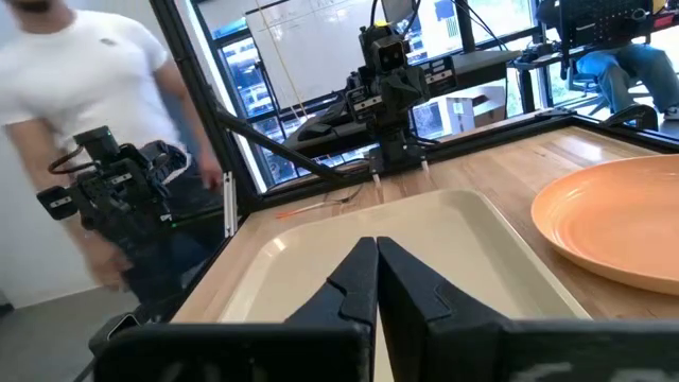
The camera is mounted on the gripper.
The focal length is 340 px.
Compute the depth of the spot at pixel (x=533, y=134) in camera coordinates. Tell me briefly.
Somewhere near 0.71m.
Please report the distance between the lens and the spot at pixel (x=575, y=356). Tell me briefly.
0.03m or so.
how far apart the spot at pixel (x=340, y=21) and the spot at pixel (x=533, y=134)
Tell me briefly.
Somewhere around 2.67m.
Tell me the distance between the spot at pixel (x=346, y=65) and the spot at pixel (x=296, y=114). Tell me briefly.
Somewhere around 0.65m.
